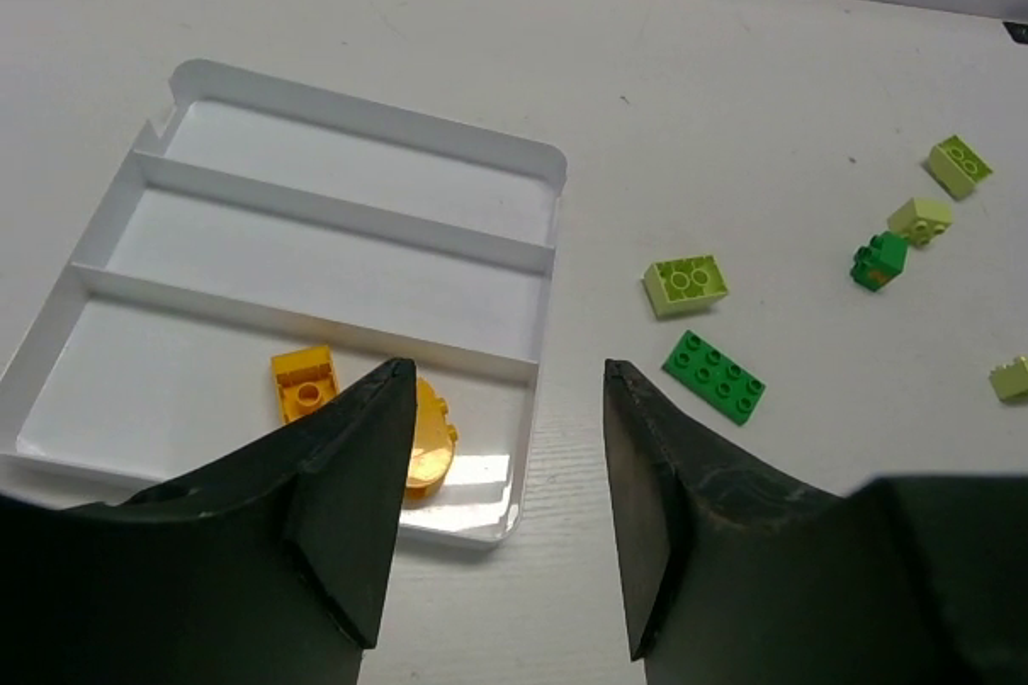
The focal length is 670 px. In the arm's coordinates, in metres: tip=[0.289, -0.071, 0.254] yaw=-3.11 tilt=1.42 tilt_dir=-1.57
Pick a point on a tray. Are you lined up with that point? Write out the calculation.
Tray: at (289, 216)
Spot straight below the gripper: (415, 557)
Error right in the image ≈ -0.102 m
Error up in the image ≈ 0.202 m
Image right, in the arm's axes = (cos(yaw), sin(yaw)) = (cos(-3.11), sin(-3.11)) = (-1.000, -0.032)
Image up, in the arm's axes = (-sin(yaw), cos(yaw)) = (0.032, -1.000)
Move = error right × image right + error up × image up = -0.102 × (-1.000, -0.032) + 0.202 × (0.032, -1.000) = (0.108, -0.199) m
Goal = tip + move = (0.289, -0.071) + (0.108, -0.199) = (0.397, -0.270) m
Distance to move = √(0.108² + (-0.199)²) = 0.226 m
Lined up (within 0.02 m)? 0.226 ≥ 0.02, so no
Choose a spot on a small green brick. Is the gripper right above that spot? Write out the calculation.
Small green brick: at (697, 364)
Spot straight below the gripper: (415, 557)
Error right in the image ≈ 0.170 m
Error up in the image ≈ 0.125 m
Image right, in the arm's axes = (cos(yaw), sin(yaw)) = (cos(-3.11), sin(-3.11)) = (-1.000, -0.032)
Image up, in the arm's axes = (-sin(yaw), cos(yaw)) = (0.032, -1.000)
Move = error right × image right + error up × image up = 0.170 × (-1.000, -0.032) + 0.125 × (0.032, -1.000) = (-0.166, -0.130) m
Goal = tip + move = (0.289, -0.071) + (-0.166, -0.130) = (0.123, -0.201) m
Distance to move = √((-0.166)² + (-0.130)²) = 0.211 m
Lined up (within 0.02 m)? 0.211 ≥ 0.02, so no
